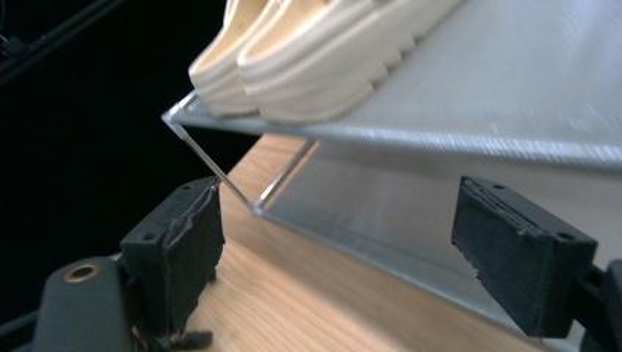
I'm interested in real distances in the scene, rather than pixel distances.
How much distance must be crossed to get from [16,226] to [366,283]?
78.0 centimetres

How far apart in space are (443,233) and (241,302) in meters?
0.26

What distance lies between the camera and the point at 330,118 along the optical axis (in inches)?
8.80

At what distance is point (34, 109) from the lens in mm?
658

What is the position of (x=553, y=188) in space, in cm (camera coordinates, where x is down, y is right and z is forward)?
(1.1, 22.4, 28.9)

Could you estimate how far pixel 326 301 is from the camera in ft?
1.12

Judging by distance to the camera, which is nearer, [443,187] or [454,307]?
[454,307]

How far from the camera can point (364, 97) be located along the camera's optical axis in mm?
224

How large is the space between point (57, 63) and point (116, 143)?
0.20 m

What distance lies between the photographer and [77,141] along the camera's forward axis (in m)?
0.71

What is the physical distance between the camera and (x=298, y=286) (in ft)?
1.22

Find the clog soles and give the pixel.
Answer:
(323, 66)

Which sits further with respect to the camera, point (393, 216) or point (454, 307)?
point (393, 216)

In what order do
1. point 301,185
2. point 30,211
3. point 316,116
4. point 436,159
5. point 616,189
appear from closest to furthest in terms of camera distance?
point 316,116 → point 616,189 → point 436,159 → point 301,185 → point 30,211

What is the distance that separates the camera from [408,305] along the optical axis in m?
0.29

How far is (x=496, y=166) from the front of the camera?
0.34 m

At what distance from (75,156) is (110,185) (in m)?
0.10

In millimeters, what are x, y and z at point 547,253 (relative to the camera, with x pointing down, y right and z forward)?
(16, 49, 65)
